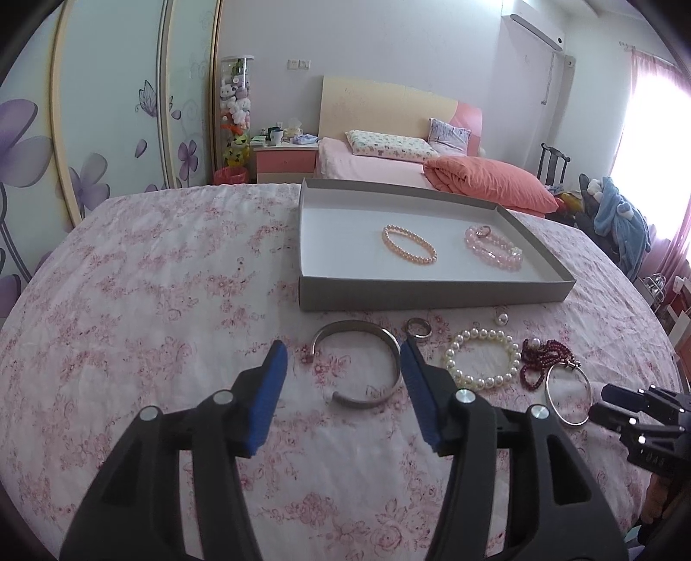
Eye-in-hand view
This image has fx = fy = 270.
Measured from the camera, the farther of the surface at column 313, row 487 and the surface at column 156, row 300 is the surface at column 156, row 300.
The real-world distance between the surface at column 200, row 242 and the surface at column 313, row 487 is approximately 26 cm.
The direct distance between the surface at column 156, row 300 and the surface at column 409, row 357 works out to 21 cm.
In camera coordinates, the surface at column 409, row 357 has a depth of 11 cm.
Between the surface at column 375, row 114 and the surface at column 200, row 242, the greater distance from the camera belongs to the surface at column 375, row 114.
In the real scene, the surface at column 215, row 241 and the surface at column 375, row 114 are separated by 208 cm, point to point.
The distance between the lens and the surface at column 169, row 289 is 20 cm.
